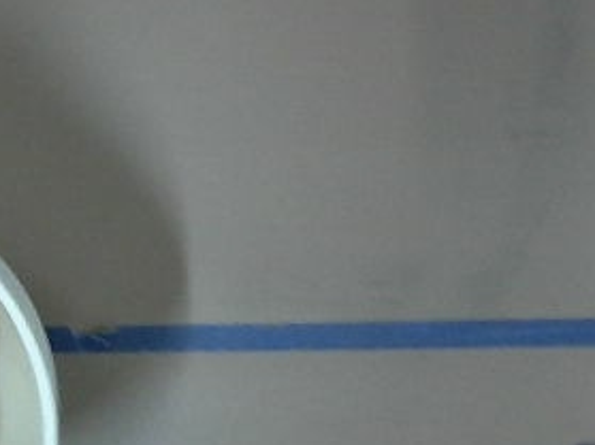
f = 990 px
Operator: Tell me the distance between the camera and the surface at x=372, y=250.
A. 78.0 centimetres
B. 52.1 centimetres
C. 34.9 centimetres
Robot: C.
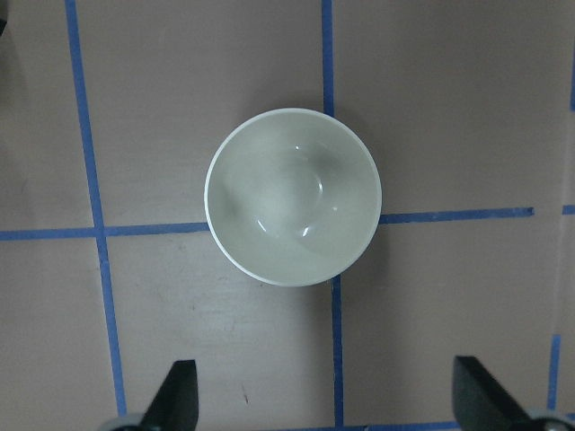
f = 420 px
Operator: Tell me the distance between the camera and the surface at x=399, y=320.
A. 301.6 centimetres
B. 84.7 centimetres
C. 159.9 centimetres
D. 44.9 centimetres
Robot: D.
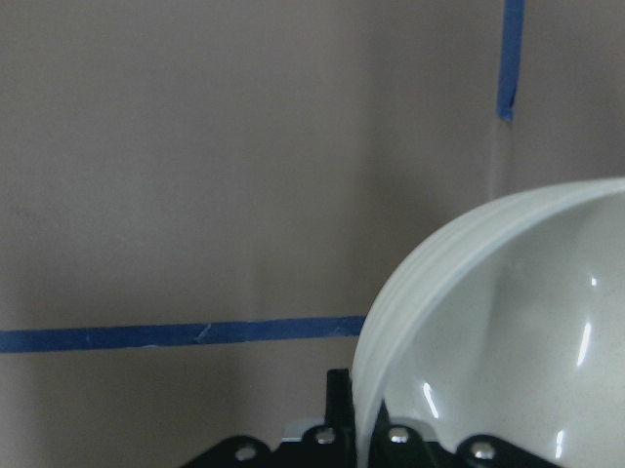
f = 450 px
Operator: Tell me the distance between the camera and the surface at x=343, y=341.
A. 30.1 centimetres
B. 21.4 centimetres
Robot: B.
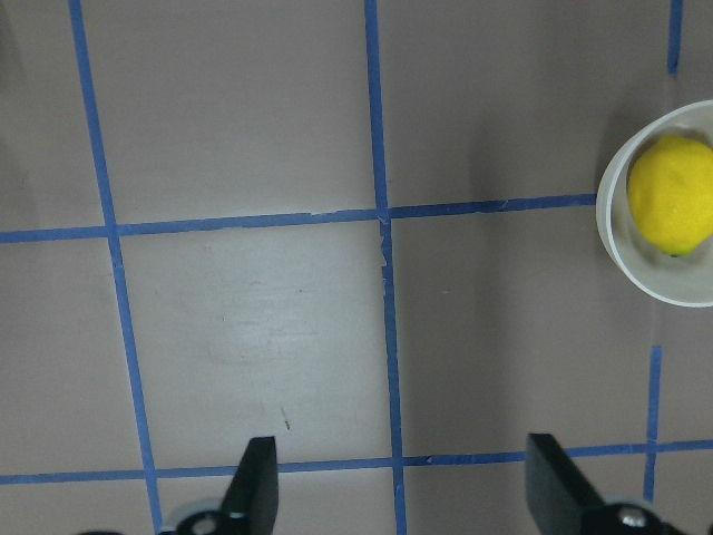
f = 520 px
Operator: Tell me the distance between the camera and the surface at x=116, y=145.
A. 43.9 centimetres
B. 71.3 centimetres
Robot: A.
